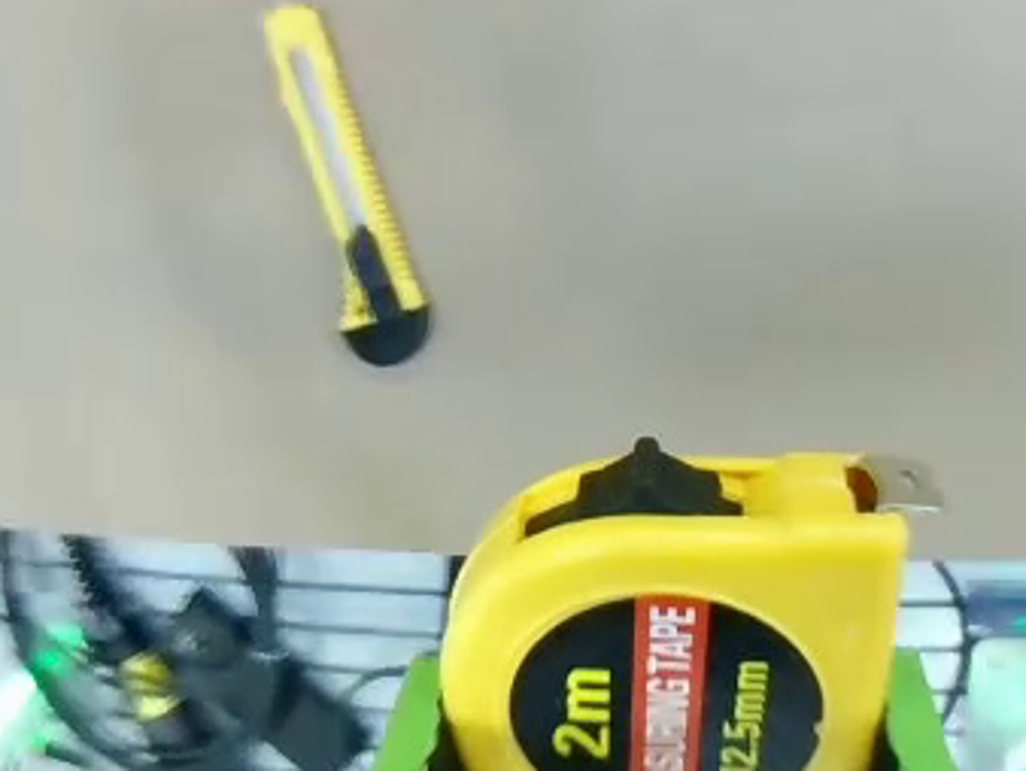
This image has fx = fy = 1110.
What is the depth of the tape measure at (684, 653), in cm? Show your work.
Actual span ≈ 4.9 cm
Opposite edges: (445, 635), (887, 669)
Span in the image = √((887 - 445)² + (669 - 635)²) = 443 px
Distance = focal length · actual span / span in the image = 1110 · 4.9 / 443 = 12.3 cm
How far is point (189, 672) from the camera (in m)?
0.66
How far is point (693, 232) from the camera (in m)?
0.41
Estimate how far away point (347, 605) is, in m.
0.65
